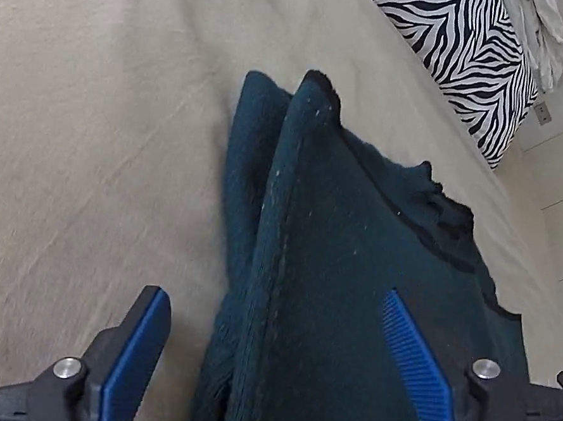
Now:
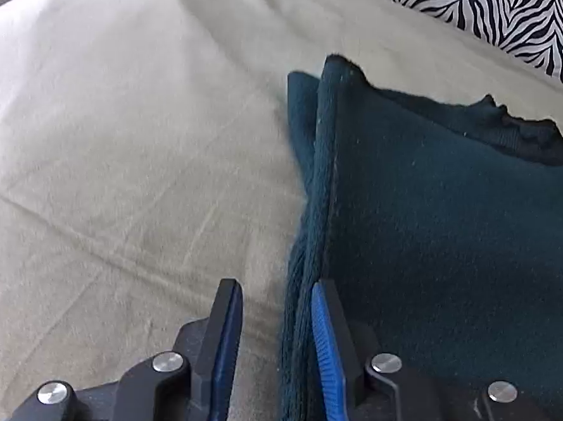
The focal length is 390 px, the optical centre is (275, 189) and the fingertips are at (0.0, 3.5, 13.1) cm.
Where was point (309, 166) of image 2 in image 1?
[244, 243]
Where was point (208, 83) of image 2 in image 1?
[141, 49]
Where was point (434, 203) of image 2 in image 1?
[355, 322]
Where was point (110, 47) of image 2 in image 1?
out of view
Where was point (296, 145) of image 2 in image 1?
[228, 195]
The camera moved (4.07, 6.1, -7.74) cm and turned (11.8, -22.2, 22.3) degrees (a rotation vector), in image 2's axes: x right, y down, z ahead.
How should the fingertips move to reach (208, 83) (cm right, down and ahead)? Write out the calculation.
Match in image 1: (141, 49)
Lens distortion: significant, but it mostly cancels in the depth
Without the rotation = (141, 49) rotated by (-11.8, 22.2, -22.3) degrees = (273, 166)
Parallax in y = 166 − 83 = 83 px
Pixels from centre = 166 − 189 = -23 px
Depth = (focal length × move down − pixels from centre × move ahead) ÷ parallax = (390 × 6.1 − (-23) × (-7.74)) ÷ 83 = (2379 − 178.02) ÷ 83 = 2200.98 ÷ 83 = 26.5 cm
Right of the camera ≈ -4.8 cm
Down from the camera ≈ -7.4 cm
From the fingertips = (right, down, depth) − fingertips = (-4.8, -7.4, 26.5) − (0.0, 3.5, 13.1) = (-4.8, -10.9, 13.4) cm
If I closed now, would that point be between the fingertips? no
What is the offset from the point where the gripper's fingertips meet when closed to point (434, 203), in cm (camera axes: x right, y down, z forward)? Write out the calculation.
Match in image 1: (355, 322)
Lens distortion: small
Without the rotation = (355, 322) rotated by (-11.8, 22.2, -22.3) degrees = (636, 370)
Parallax in x = 636 − 434 = 202 px
Pixels from centre = 636 − 275 = 361 px
Depth = (focal length × move right − pixels from centre × move ahead) ÷ parallax = (390 × 4.07 − 361 × (-7.74)) ÷ 202 = (1587.3 − (-2794.14)) ÷ 202 = 4381.44 ÷ 202 = 21.7 cm
Right of the camera ≈ 9.4 cm
Down from the camera ≈ 0.9 cm
From the fingertips = (right, down, depth) − fingertips = (9.4, 0.9, 21.7) − (0.0, 3.5, 13.1) = (9.4, -2.6, 8.6) cm
If I closed now, would that point be between the fingertips? no
